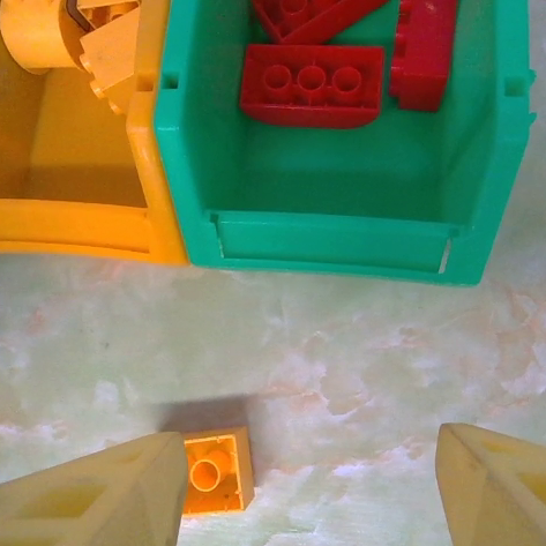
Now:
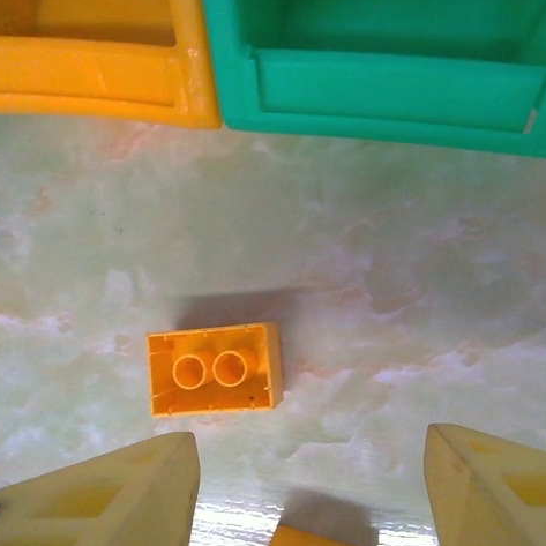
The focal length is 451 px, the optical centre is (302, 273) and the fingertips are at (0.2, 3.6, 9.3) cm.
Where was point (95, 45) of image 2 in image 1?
[80, 206]
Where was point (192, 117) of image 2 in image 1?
[164, 259]
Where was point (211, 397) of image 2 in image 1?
[190, 501]
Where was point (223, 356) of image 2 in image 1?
[199, 464]
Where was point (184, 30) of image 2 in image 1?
[153, 197]
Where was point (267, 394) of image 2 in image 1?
[238, 497]
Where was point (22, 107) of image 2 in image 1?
[18, 250]
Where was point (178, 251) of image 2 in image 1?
[158, 362]
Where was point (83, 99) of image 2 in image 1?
[70, 245]
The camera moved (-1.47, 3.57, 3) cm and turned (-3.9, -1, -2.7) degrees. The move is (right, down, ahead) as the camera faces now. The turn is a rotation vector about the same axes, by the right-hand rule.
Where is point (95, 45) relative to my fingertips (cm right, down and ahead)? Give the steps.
Same point in image 1: (80, 206)
Lens distortion: small
Without the rotation = (80, 206) rotated by (3.9, 1, 2.7) degrees = (91, 165)
Disparity in y = 165 - 45 = 120 px
Pixels from centre = 165 - 273 = -108 px
Depth = (focal length × move down - pixels from centre × move ahead) / disparity = (451 × 3.57 - (-108) × 3) / 120 = (1610.07 - (-324)) / 120 = 1934.07 / 120 = 16.1 cm
Right of the camera = (x - centre x) × depth / focal length = (95 - 302) × 16.1 / 451 = -7.4 cm
Down from the camera = (y - centre y) × depth / focal length = (45 - 273) × 16.1 / 451 = -8.1 cm
Offset = (right, down, depth) - fingertips = (-7.4, -8.1, 16.1) - (0.2, 3.6, 9.3) = (-7.6, -11.7, 6.8) cm
Between the fingers? no
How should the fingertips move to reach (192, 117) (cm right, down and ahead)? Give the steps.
Same point in image 1: (164, 259)
Lens distortion: small
Without the rotation = (164, 259) rotated by (3.9, 1, 2.7) degrees = (173, 222)
Disparity in y = 222 - 117 = 105 px
Pixels from centre = 222 - 273 = -51 px
Depth = (focal length × move down - pixels from centre × move ahead) / disparity = (451 × 3.57 - (-51) × 3) / 105 = (1610.07 - (-153)) / 105 = 1763.07 / 105 = 16.8 cm
Right of the camera = (x - centre x) × depth / focal length = (192 - 302) × 16.8 / 451 = -4.1 cm
Down from the camera = (y - centre y) × depth / focal length = (117 - 273) × 16.8 / 451 = -5.8 cm
Offset = (right, down, depth) - fingertips = (-4.1, -5.8, 16.8) - (0.2, 3.6, 9.3) = (-4.3, -9.4, 7.5) cm
Between the fingers? no
